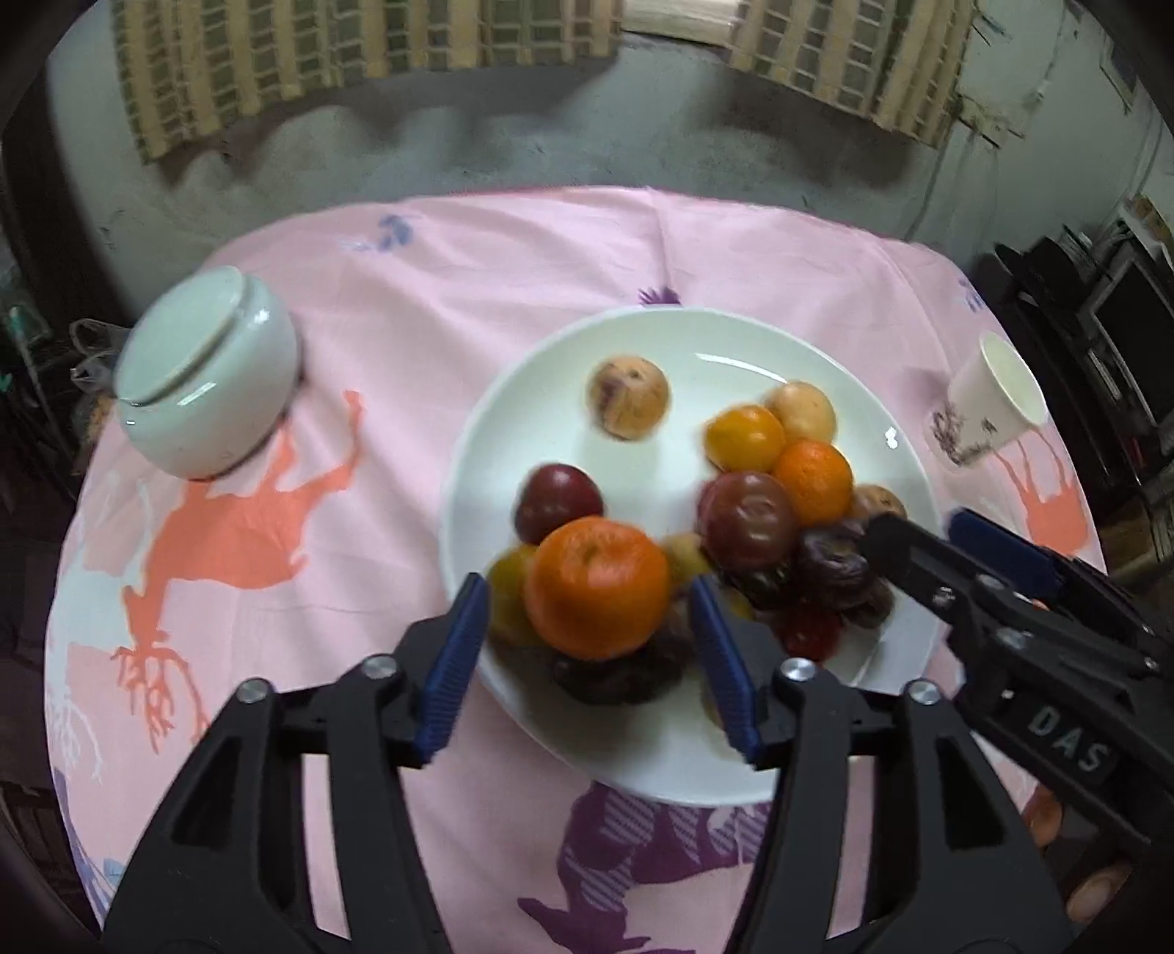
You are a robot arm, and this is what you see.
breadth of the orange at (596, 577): 4 centimetres
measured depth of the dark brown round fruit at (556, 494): 18 centimetres
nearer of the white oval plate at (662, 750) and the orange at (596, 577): The orange
